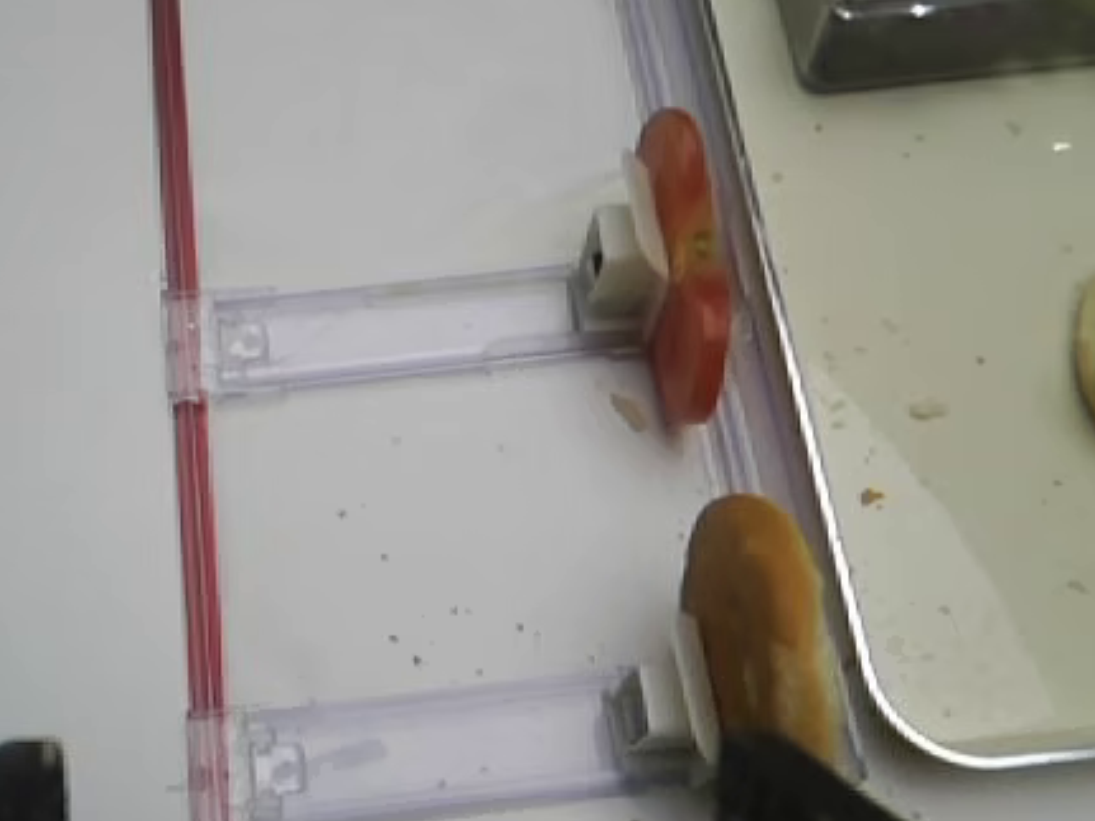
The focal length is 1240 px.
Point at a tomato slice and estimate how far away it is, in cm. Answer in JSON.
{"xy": [689, 341], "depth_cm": 34.8}
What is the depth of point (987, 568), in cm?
37.2
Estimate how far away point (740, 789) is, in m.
0.110
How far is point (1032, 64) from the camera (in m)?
0.426
